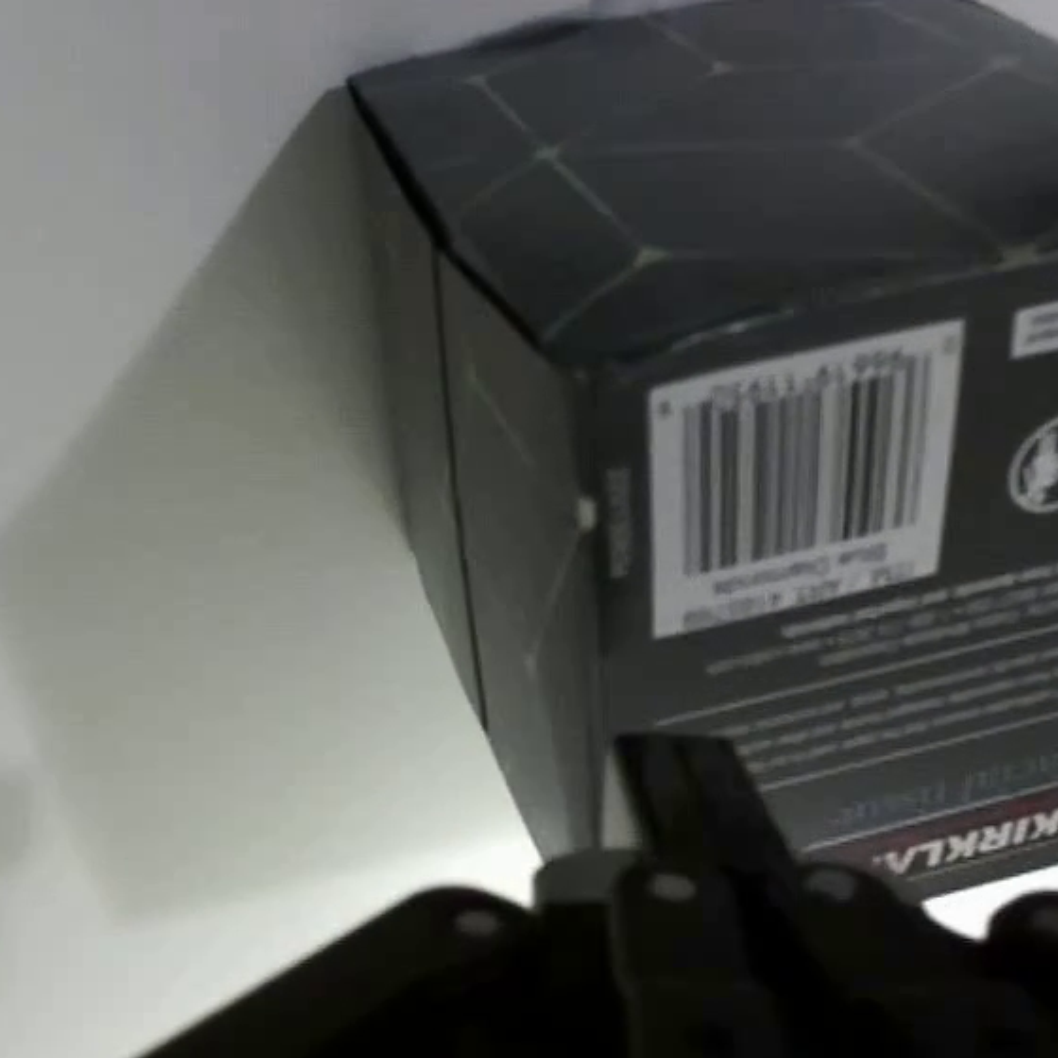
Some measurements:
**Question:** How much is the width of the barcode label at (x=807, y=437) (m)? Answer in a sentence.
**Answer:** From the image, the width of the barcode label at (x=807, y=437) is estimated at 0.041 m.

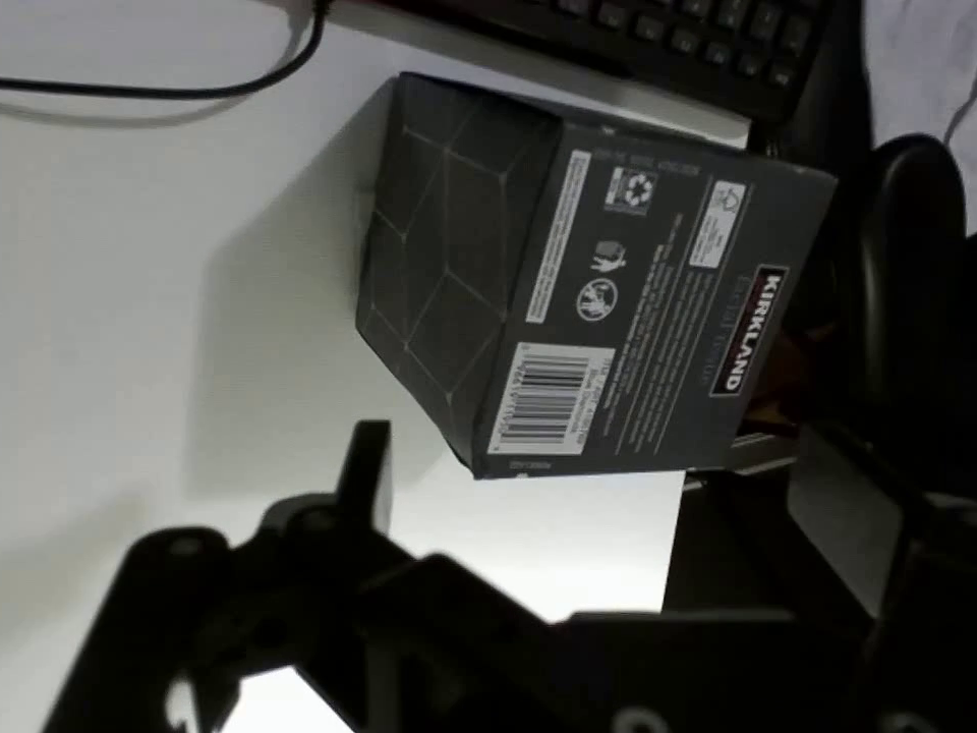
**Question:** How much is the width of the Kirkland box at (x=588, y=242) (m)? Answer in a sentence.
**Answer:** From the image, the width of the Kirkland box at (x=588, y=242) is estimated at 0.117 m.

